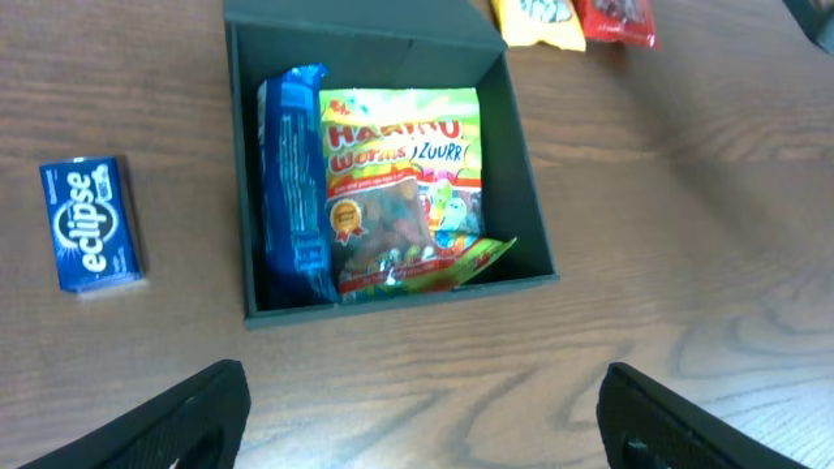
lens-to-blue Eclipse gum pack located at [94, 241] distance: 25 cm
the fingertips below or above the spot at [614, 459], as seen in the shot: Above
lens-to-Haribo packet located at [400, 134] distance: 33 cm
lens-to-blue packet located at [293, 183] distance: 28 cm
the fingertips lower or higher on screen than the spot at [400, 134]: Lower
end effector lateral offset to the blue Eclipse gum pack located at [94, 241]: Left 19 cm
